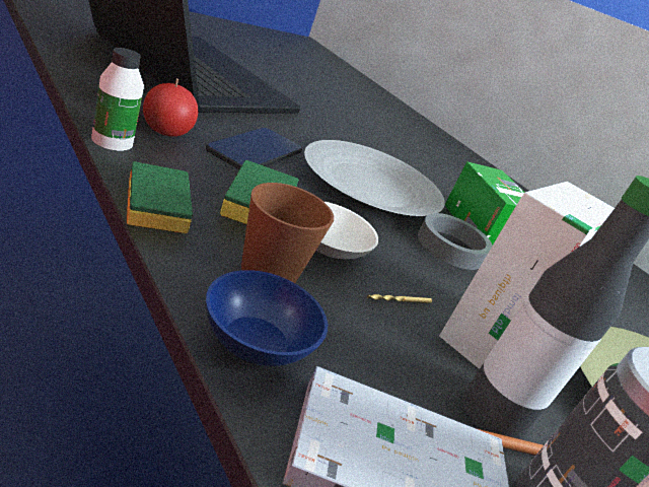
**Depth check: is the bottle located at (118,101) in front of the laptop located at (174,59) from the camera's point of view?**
Yes

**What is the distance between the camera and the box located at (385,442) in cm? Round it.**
41 cm or so.

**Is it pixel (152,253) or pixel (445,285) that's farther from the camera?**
Pixel (445,285) is farther.

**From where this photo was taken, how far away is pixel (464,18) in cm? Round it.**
The depth is 120 cm.

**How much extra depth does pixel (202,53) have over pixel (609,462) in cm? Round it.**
Approximately 73 cm.

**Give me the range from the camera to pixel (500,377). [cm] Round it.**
Roughly 47 cm from the viewpoint.

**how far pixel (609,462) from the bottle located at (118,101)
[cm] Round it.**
Close to 58 cm.

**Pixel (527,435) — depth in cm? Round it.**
50 cm from the camera.

